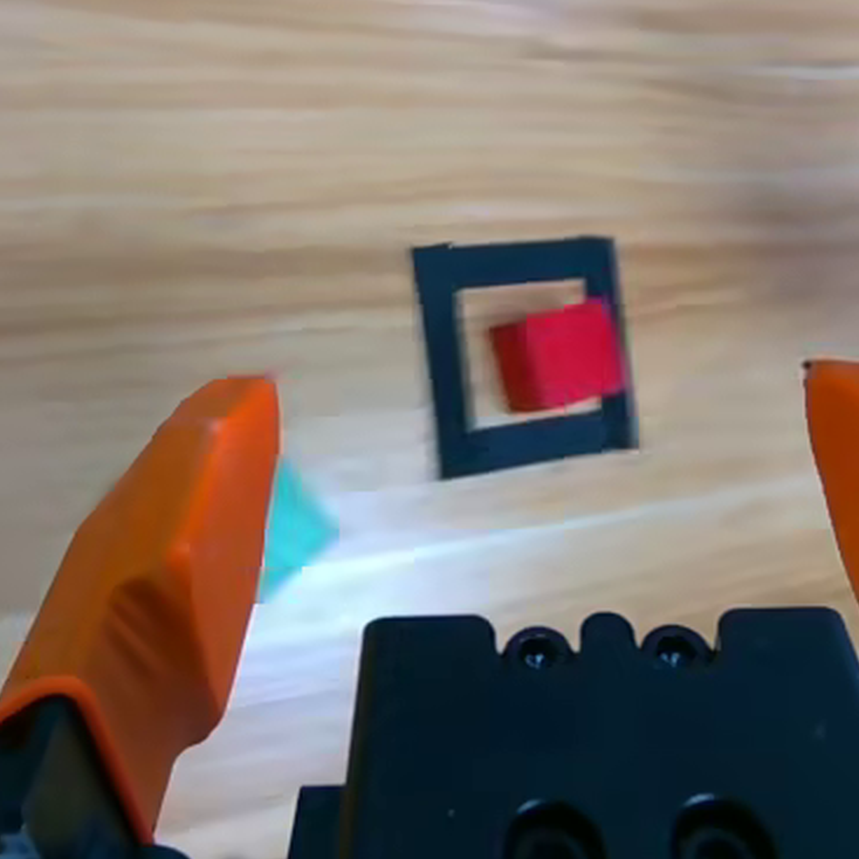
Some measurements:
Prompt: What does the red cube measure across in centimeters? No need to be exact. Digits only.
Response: 5

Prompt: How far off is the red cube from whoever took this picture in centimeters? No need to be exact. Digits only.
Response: 38

